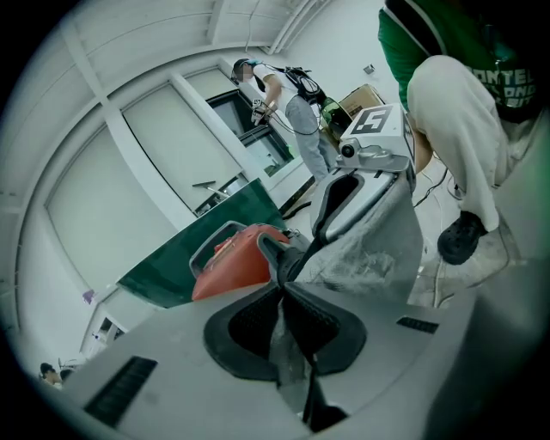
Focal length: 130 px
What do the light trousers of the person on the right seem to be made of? Cloth
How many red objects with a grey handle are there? One
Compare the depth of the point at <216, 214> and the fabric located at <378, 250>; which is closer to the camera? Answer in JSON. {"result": "fabric located at <378, 250>"}
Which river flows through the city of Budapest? The Danube flows through Budapest.
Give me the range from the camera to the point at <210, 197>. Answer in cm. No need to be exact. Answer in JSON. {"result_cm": 139}
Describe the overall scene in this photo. This is a tilted fisheye view of a bright room with pale walls and large windows covered by blinds. A person wearing a backpack stands in the background holding some equipment, and another person in a green top and light trousers is close by on the right. A gripper fills the foreground, with a red object and a white device with a black marker beyond it.
